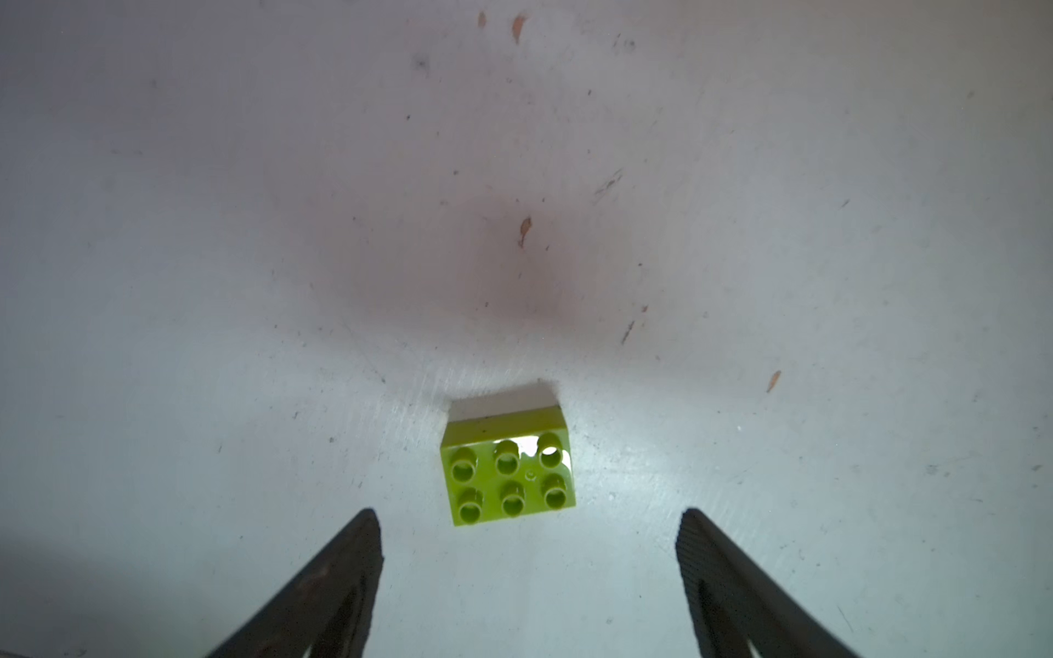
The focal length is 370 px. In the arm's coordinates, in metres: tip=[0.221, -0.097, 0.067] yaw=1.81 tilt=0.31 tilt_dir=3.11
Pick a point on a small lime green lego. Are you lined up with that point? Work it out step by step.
Small lime green lego: at (508, 478)
Spot straight below the gripper: (516, 452)
Gap right in the image ≈ -0.003 m
Gap up in the image ≈ -0.012 m
Image right, in the arm's axes = (cos(yaw), sin(yaw)) = (cos(1.81), sin(1.81)) = (-0.237, 0.972)
Image up, in the arm's axes = (-sin(yaw), cos(yaw)) = (-0.972, -0.237)
Move = gap right * image right + gap up * image up = -0.003 * (-0.237, 0.972) + (-0.012) * (-0.972, -0.237) = (0.012, 0.000) m
New position = tip + move = (0.221, -0.097) + (0.012, 0.000) = (0.233, -0.097) m
Distance to move = sqrt(0.012^2 + 0.000^2) = 0.012 m
Lined up (within 0.02 m)? 0.012 < 0.02, so yes
